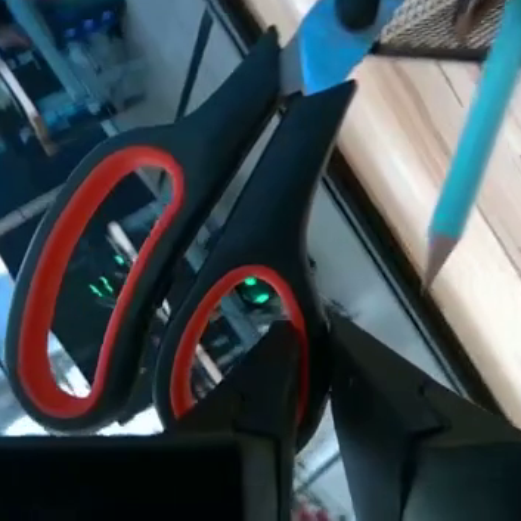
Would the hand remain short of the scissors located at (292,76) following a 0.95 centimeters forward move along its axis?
yes
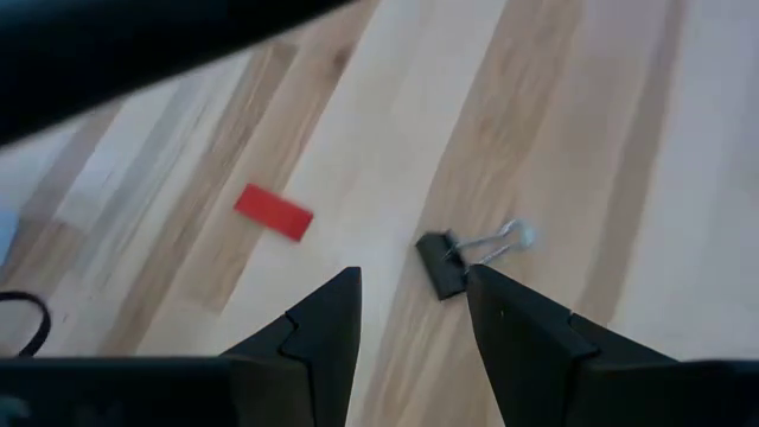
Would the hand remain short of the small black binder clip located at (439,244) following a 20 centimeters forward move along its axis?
no
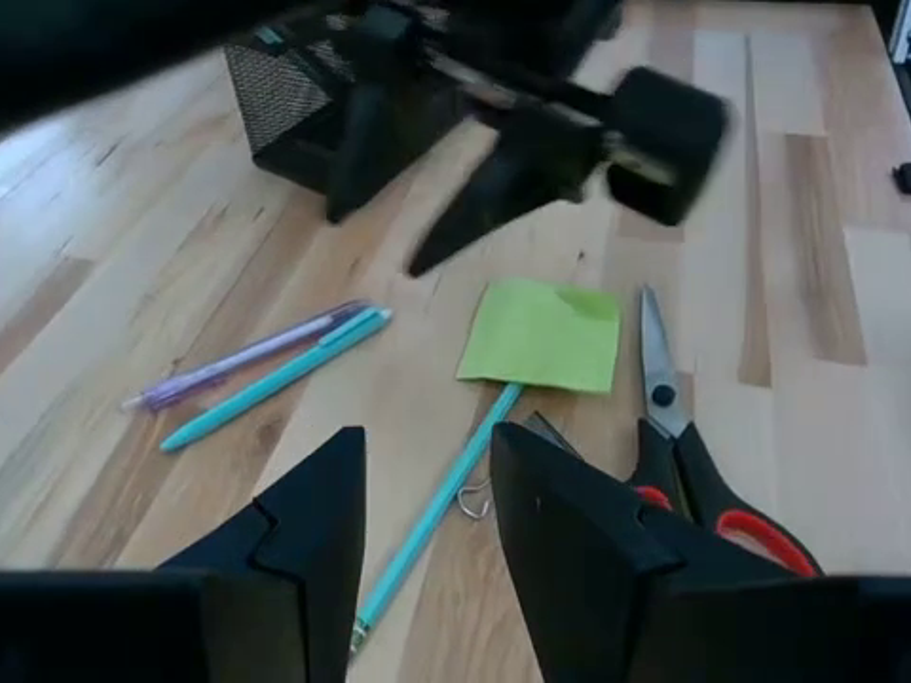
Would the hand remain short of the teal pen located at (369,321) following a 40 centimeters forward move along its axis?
no
